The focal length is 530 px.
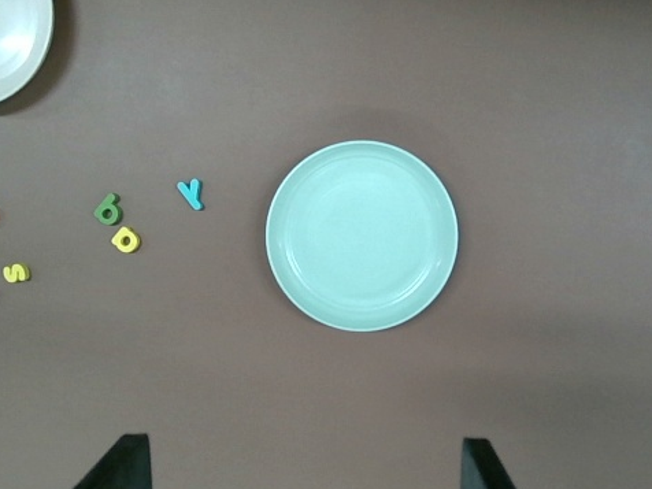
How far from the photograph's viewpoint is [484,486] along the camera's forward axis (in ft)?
0.39

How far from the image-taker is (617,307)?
1.845 ft

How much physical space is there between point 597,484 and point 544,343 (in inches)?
7.11

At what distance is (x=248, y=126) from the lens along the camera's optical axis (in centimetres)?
57.1

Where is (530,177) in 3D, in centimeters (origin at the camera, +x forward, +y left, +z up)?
(55.5, -21.7, 7.1)

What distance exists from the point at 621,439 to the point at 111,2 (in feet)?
2.41

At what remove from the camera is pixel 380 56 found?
553mm

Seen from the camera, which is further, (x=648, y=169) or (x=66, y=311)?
(x=66, y=311)

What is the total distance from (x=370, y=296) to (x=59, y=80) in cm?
40.8

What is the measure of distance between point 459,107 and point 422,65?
0.06 meters

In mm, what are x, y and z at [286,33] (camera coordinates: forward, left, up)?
(558, 40, 220)

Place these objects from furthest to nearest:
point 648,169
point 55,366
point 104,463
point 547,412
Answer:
point 55,366, point 547,412, point 648,169, point 104,463

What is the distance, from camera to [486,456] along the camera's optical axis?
130 mm

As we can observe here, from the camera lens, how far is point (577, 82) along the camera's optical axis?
541mm

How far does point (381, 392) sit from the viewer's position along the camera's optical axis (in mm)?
594

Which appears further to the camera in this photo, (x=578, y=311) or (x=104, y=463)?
(x=578, y=311)

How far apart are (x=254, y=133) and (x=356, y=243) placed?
160 mm

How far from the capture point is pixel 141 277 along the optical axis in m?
0.60

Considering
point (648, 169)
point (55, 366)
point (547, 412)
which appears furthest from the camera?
point (55, 366)

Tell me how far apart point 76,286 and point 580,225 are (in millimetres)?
561

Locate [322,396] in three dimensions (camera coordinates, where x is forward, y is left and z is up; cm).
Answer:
(59.9, 0.4, -17.3)

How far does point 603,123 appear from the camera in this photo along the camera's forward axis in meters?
0.54

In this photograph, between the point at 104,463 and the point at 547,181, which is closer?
the point at 104,463
